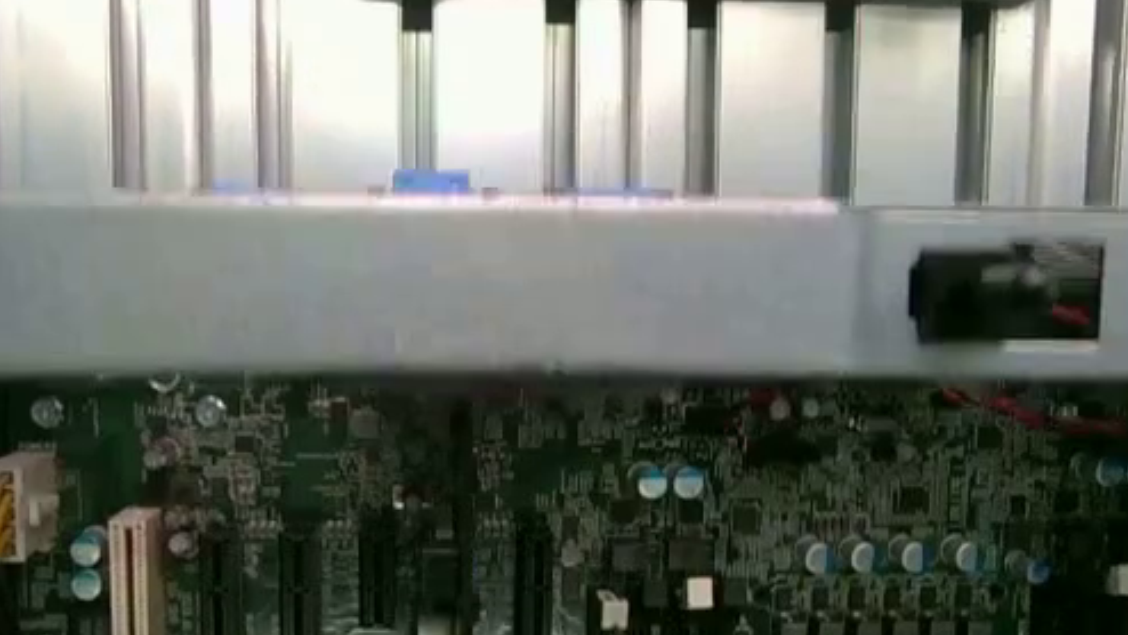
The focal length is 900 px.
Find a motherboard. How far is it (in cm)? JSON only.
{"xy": [795, 572], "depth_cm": 24.2}
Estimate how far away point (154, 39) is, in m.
0.241
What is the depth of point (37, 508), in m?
0.215
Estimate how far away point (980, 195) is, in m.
0.257
